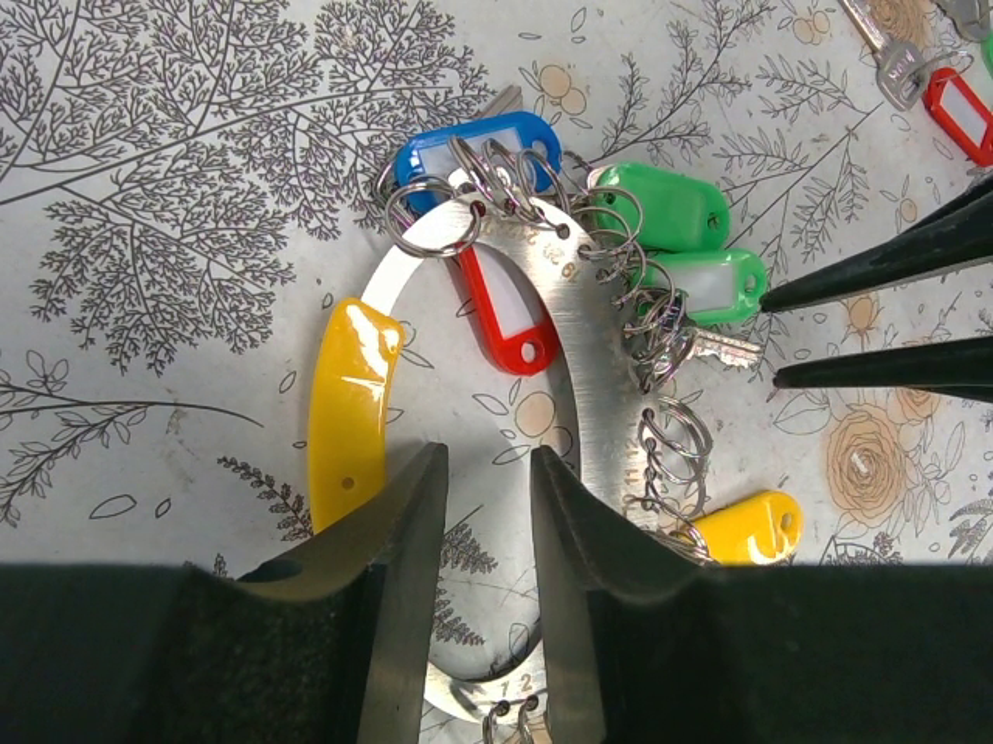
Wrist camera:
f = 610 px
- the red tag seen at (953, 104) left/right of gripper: right
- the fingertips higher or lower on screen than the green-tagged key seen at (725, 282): lower
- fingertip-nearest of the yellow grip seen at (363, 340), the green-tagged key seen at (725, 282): the yellow grip
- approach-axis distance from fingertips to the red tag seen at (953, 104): 6.0 in
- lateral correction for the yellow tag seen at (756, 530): right
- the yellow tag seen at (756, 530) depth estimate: 7.1 in
